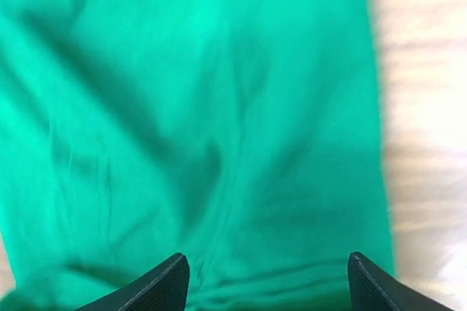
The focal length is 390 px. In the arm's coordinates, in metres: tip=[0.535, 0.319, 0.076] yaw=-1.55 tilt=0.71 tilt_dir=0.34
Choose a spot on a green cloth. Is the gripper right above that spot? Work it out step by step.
Green cloth: at (155, 113)
Going straight down, the gripper lands at: (294, 230)
Offset right in the image ~ -0.073 m
Offset up in the image ~ 0.059 m
Image right, in the arm's axes = (cos(yaw), sin(yaw)) = (cos(-1.55), sin(-1.55)) = (0.021, -1.000)
Image up, in the arm's axes = (-sin(yaw), cos(yaw)) = (1.000, 0.021)
Move = offset right * image right + offset up * image up = -0.073 * (0.021, -1.000) + 0.059 * (1.000, 0.021) = (0.057, 0.074) m
Target = tip + move = (0.535, 0.319) + (0.057, 0.074) = (0.592, 0.393) m
Distance to move = sqrt(0.057**2 + 0.074**2) = 0.093 m
Lined up (within 0.02 m)? 0.093 >= 0.02, so no
